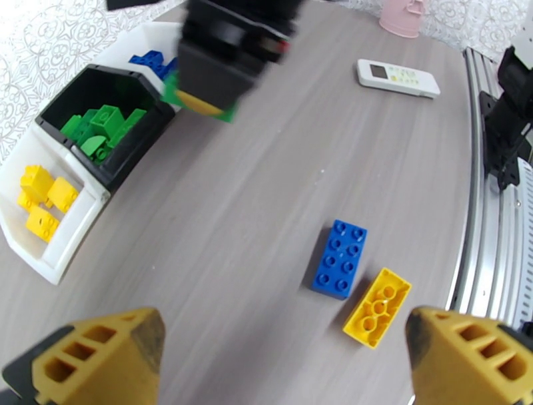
In this photo, the way the green brick at [108, 120] must go, left or right, to reach the blue lego at [339, 262] is right.
Vertical direction in the photo, the green brick at [108, 120] to the blue lego at [339, 262]: down.
